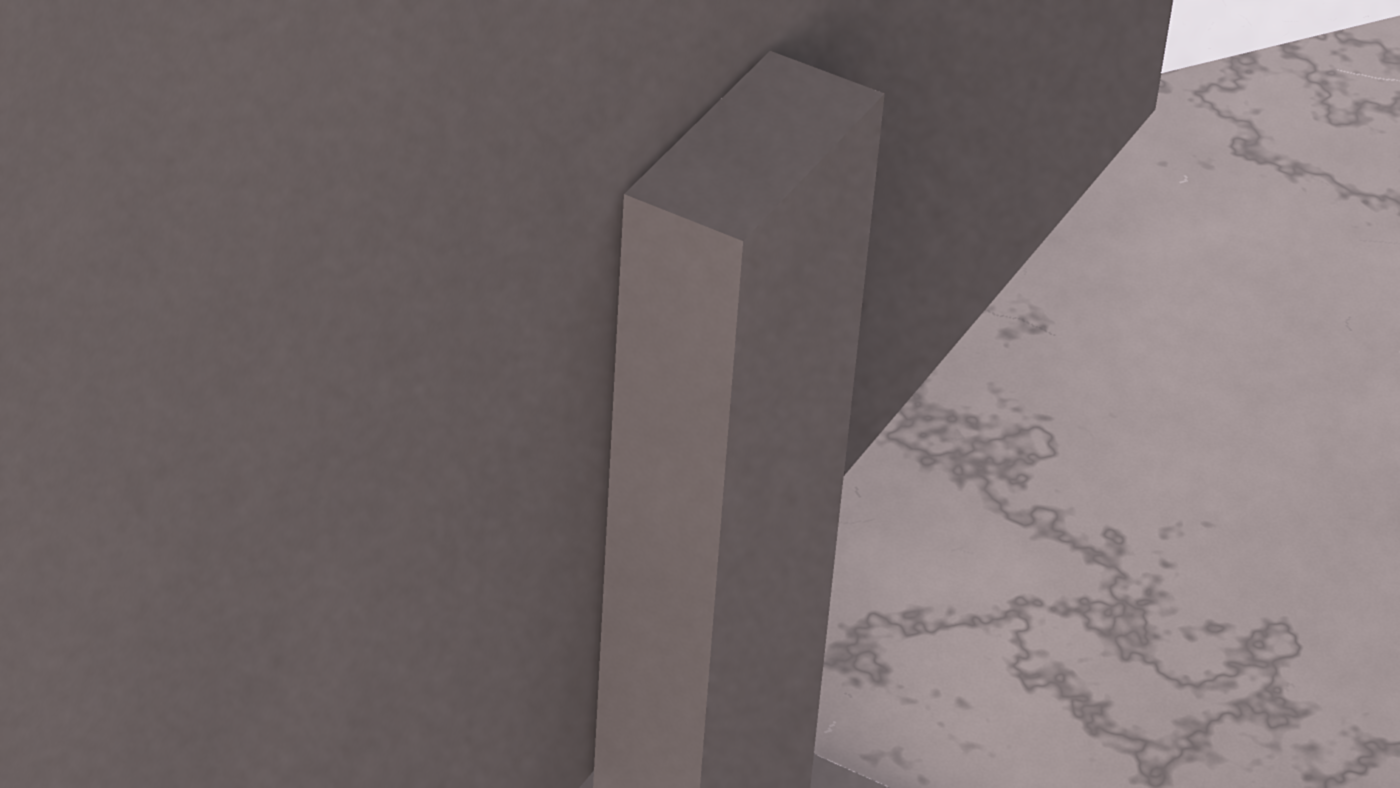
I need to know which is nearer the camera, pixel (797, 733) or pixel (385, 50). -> Pixel (385, 50) is closer.
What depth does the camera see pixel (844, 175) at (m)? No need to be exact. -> I'd estimate 0.69 meters.
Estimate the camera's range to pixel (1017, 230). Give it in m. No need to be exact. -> It's roughly 0.90 meters from the lens.
